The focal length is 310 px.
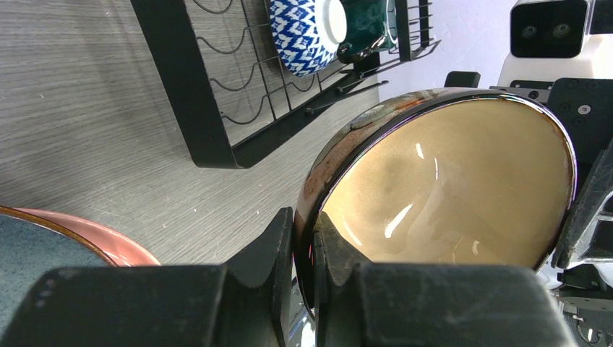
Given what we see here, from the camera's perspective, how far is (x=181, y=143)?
0.927 feet

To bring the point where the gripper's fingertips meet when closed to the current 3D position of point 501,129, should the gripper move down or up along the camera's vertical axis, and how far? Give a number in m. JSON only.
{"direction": "up", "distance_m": 0.038}

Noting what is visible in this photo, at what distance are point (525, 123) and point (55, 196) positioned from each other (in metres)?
0.27

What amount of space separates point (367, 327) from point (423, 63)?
2.617ft

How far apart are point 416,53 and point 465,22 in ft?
0.84

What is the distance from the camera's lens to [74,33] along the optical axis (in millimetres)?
206

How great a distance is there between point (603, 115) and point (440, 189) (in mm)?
110

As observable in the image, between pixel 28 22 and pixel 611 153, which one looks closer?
pixel 611 153

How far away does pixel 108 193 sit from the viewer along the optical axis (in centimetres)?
22.9

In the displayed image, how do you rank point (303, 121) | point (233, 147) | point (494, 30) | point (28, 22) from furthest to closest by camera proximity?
point (494, 30) > point (303, 121) > point (233, 147) > point (28, 22)

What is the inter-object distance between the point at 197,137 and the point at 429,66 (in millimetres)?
647

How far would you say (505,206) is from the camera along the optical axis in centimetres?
16.3

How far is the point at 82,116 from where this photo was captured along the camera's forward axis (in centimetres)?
21.2

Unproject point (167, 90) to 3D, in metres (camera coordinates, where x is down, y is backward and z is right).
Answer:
(-0.065, -0.241, -0.108)

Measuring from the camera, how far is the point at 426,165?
17.2 cm

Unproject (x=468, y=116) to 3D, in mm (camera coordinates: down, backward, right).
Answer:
(-26, -138, 72)

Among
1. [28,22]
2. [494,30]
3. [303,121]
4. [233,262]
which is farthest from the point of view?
[494,30]

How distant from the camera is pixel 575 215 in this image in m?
0.14

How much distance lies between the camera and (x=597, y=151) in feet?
0.60

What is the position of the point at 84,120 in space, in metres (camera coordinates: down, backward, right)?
(-0.037, -0.214, -0.154)

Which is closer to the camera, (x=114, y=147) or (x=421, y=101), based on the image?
(x=421, y=101)

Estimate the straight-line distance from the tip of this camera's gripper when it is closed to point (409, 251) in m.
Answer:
0.08

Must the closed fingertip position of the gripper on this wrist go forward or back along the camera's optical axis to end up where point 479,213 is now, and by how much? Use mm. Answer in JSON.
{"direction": "forward", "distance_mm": 22}

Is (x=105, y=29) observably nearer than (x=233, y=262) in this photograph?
No

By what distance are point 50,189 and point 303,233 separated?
0.18 m

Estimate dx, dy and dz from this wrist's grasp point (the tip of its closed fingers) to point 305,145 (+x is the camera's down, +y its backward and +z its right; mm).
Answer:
(-61, -322, 1)

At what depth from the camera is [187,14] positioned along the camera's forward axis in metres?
0.20
